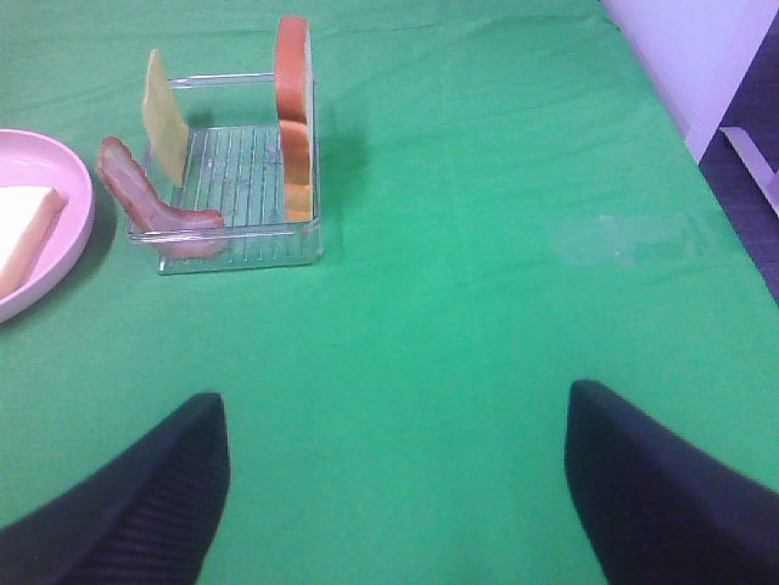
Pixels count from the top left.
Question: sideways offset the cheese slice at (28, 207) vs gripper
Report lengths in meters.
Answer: It's 0.266 m to the left.

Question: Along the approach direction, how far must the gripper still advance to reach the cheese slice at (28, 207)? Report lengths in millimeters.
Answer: About 356 mm.

